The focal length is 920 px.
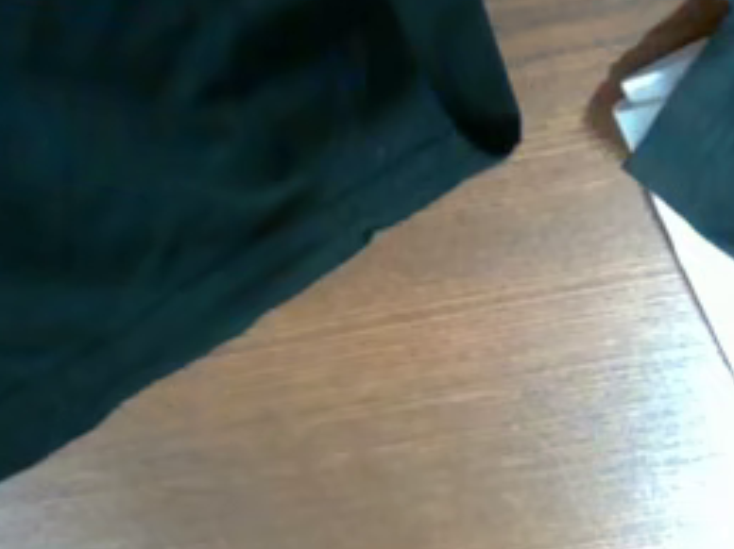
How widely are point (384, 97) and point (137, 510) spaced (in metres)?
0.170

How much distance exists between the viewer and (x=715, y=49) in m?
0.257

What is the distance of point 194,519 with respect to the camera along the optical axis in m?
0.331

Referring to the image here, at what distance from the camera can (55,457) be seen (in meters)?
0.326

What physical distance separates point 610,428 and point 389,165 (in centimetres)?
12.1

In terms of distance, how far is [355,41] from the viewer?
27.1 centimetres

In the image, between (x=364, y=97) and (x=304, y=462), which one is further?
(x=304, y=462)

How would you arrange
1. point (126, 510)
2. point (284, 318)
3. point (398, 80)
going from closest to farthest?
point (398, 80) < point (284, 318) < point (126, 510)

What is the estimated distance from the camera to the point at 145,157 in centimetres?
28.3

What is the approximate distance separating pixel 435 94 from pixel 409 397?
102 mm

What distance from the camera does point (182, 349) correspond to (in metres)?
0.305

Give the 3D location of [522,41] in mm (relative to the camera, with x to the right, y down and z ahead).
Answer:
(47, -69, 273)

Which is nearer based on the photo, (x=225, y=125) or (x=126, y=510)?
(x=225, y=125)

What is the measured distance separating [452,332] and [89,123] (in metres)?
0.127

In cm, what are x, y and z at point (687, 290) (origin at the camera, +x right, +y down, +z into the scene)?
(10.6, 0.5, 29.3)

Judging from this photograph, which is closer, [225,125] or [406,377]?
[225,125]

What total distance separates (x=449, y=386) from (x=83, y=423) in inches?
4.81

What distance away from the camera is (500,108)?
276 mm

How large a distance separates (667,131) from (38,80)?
7.22 inches

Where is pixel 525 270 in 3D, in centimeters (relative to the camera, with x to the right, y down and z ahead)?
(5.2, -0.1, 29.5)

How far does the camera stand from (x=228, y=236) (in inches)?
11.29

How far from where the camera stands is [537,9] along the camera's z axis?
0.270 metres

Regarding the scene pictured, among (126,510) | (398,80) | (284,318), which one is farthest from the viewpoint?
(126,510)
